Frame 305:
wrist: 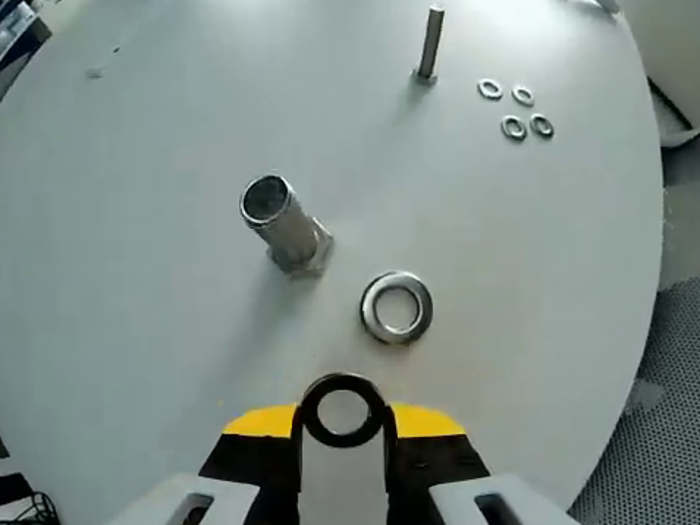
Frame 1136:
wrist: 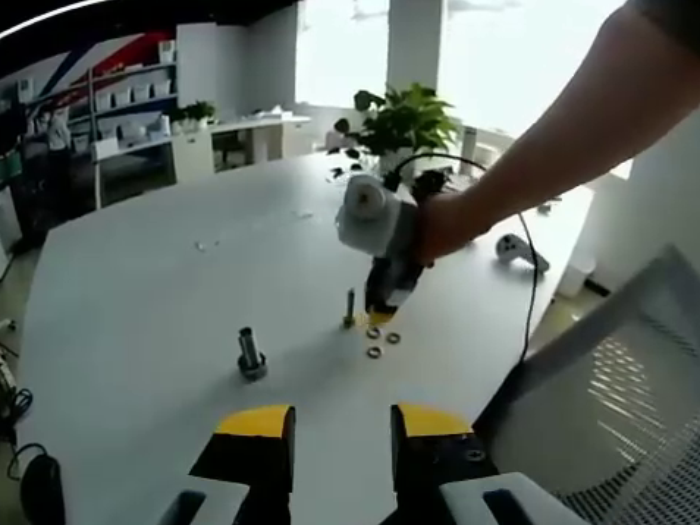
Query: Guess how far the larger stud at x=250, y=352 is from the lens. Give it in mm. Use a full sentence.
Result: Looking through the camera, the larger stud at x=250, y=352 is about 318 mm away.
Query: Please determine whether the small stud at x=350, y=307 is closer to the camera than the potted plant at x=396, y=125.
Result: Yes
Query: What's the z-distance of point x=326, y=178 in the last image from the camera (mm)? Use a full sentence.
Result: The z-distance from the camera to point x=326, y=178 in the last image is 1054 mm.
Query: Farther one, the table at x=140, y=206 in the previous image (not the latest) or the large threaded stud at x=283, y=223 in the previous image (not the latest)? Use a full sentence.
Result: Of the pair the table at x=140, y=206 in the previous image (not the latest) and the large threaded stud at x=283, y=223 in the previous image (not the latest), the one farther out is the table.
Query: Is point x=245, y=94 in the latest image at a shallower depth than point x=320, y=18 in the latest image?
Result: No
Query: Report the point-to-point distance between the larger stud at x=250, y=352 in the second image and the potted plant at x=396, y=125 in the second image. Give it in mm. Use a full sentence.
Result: Measured point to point, the larger stud at x=250, y=352 in the second image and the potted plant at x=396, y=125 in the second image are 832 mm apart.
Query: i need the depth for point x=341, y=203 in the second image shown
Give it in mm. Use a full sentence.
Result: Measured from the camera, point x=341, y=203 in the second image shown is 840 mm away.
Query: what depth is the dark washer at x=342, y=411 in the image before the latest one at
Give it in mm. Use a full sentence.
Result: The distance from the camera to the dark washer at x=342, y=411 in the image before the latest one is 139 mm.
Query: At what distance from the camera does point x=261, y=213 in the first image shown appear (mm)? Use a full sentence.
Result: In camera coordinates, point x=261, y=213 in the first image shown has a depth of 97 mm.
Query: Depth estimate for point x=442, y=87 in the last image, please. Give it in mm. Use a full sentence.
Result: The camera sees point x=442, y=87 in the last image at a depth of 2337 mm.
